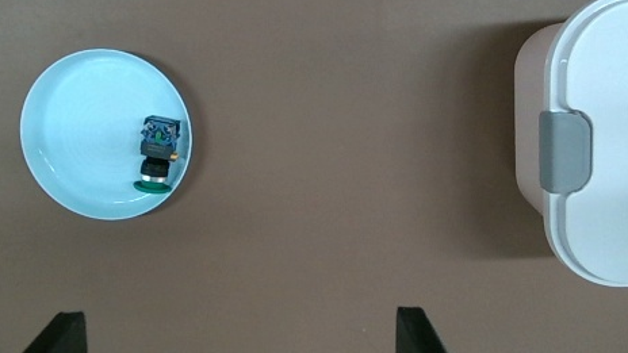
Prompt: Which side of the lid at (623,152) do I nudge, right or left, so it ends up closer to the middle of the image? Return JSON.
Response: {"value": "right"}

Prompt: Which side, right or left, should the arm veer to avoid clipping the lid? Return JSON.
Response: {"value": "left"}

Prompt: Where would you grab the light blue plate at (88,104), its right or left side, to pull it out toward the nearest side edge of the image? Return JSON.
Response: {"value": "left"}

